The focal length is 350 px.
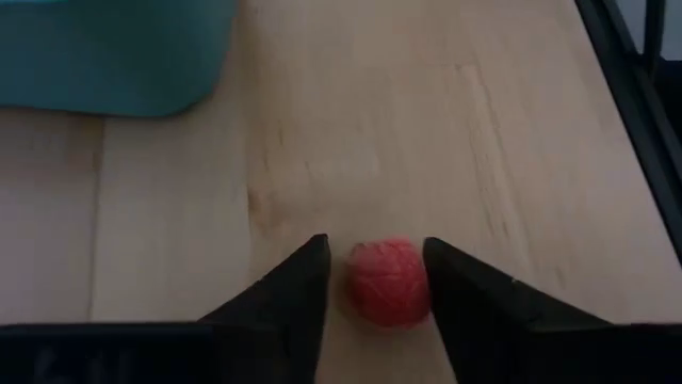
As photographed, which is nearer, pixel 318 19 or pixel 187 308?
pixel 187 308

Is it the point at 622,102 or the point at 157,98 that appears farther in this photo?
the point at 622,102

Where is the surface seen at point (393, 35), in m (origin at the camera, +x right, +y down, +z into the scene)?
(0.020, -0.065, 0.139)

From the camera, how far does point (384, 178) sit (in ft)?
0.39

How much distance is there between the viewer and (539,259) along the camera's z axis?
0.389ft

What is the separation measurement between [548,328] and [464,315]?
2.5 centimetres

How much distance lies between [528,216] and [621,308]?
4.4 centimetres

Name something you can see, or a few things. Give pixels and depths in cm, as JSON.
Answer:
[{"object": "small red ball", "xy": [389, 283], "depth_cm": 8.9}]

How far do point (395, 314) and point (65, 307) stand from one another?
92mm

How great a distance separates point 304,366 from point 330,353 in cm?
2.8

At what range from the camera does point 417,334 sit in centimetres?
10.6

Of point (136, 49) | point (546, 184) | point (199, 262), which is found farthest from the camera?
point (546, 184)

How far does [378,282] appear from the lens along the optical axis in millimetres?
89

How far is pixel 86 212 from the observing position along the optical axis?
104 mm

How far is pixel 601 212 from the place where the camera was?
12.7 centimetres

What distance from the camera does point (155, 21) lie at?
7.9 centimetres

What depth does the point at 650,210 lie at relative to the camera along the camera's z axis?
0.13 meters

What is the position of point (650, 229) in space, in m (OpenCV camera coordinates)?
(0.115, 0.013, 0.127)
